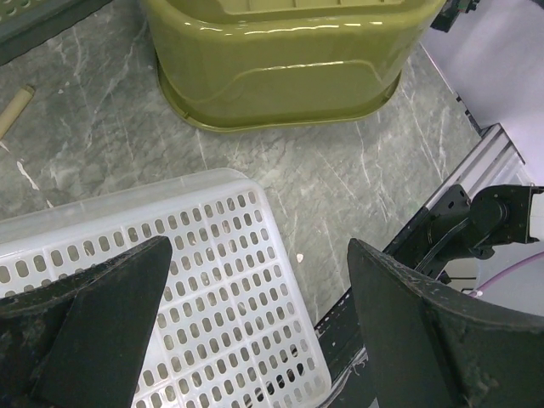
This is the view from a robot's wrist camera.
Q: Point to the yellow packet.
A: I don't see the yellow packet anywhere in the frame.
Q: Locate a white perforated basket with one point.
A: (195,280)
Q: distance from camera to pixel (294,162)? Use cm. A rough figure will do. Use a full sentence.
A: The depth of pixel (294,162) is 42 centimetres.
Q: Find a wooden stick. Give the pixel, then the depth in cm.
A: (17,106), 30 centimetres
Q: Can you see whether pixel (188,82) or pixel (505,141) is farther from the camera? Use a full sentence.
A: Of pixel (188,82) and pixel (505,141), the more remote from the camera is pixel (505,141).
